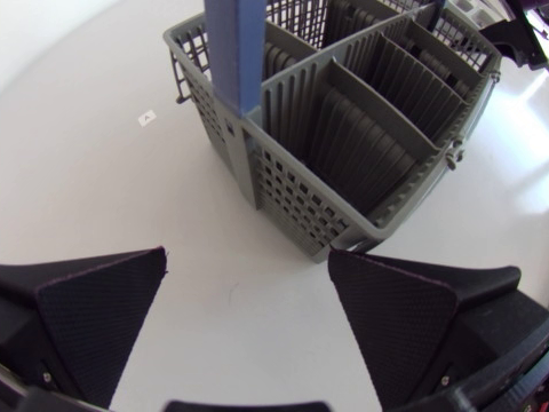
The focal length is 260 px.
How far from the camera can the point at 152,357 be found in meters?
0.162

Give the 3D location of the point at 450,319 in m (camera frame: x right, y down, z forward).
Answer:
(0.039, 0.026, 0.044)

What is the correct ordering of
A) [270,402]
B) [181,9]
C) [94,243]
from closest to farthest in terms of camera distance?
[270,402], [94,243], [181,9]

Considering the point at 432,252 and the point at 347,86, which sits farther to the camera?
the point at 432,252

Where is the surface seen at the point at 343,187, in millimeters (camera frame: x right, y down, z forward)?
(51, -13, 187)

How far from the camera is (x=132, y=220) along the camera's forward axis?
19.8 cm

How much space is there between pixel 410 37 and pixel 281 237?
0.190 meters

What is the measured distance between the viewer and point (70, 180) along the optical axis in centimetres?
20.8

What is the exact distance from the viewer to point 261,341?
172mm

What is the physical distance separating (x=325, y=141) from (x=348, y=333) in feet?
0.465

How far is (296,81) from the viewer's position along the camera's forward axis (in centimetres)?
12.2

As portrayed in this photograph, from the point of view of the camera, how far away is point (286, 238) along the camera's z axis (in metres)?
0.197

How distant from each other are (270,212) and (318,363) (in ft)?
0.398

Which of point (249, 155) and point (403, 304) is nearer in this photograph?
point (403, 304)

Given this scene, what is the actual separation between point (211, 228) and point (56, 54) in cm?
46.5

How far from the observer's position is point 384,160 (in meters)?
0.139

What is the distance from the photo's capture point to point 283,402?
15.6 centimetres

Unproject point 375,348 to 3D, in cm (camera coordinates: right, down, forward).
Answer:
(3.4, 4.7, 7.2)

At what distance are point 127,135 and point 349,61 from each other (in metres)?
0.217

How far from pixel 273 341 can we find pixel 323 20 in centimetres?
26.2

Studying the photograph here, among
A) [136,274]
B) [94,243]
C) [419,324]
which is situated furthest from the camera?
[94,243]

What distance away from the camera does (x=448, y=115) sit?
133mm

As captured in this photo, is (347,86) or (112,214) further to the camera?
(112,214)
